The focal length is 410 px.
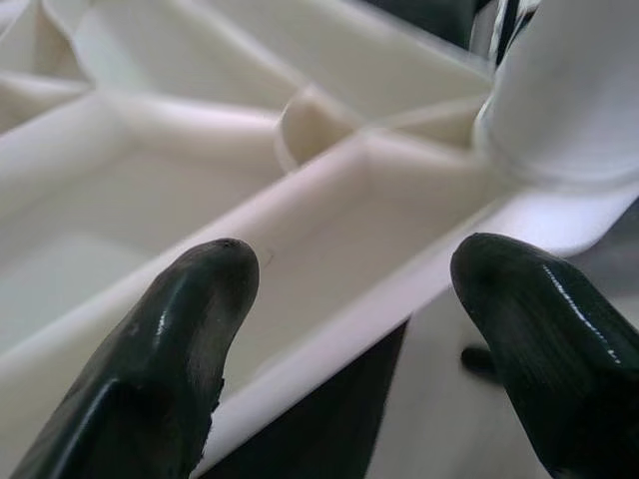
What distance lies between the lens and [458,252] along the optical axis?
0.102 metres

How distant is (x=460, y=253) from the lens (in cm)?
10.1

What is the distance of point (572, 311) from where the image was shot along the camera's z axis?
0.063 meters

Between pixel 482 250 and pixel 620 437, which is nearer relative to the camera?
pixel 620 437

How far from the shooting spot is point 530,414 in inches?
2.73

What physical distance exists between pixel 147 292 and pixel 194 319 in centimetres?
1.3

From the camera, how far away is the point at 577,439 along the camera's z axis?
0.197 feet

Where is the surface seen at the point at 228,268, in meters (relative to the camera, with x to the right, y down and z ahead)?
(-0.020, 0.006, 0.084)

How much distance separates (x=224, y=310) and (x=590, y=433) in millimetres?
63

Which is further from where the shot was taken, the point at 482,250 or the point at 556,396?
the point at 482,250

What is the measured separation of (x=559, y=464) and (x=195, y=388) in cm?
5.9

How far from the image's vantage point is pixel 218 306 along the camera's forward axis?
7.6 centimetres

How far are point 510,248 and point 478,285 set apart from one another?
11mm

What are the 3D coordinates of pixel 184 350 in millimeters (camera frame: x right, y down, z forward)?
(-22, 17, 61)

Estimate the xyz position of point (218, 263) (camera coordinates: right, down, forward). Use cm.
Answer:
(-2.2, 0.5, 8.2)

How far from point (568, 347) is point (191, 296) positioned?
0.060 metres

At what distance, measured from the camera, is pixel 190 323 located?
0.064 m

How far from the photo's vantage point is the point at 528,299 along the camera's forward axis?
7.0 centimetres

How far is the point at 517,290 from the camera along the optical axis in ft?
0.240

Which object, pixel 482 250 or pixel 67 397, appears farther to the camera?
pixel 482 250
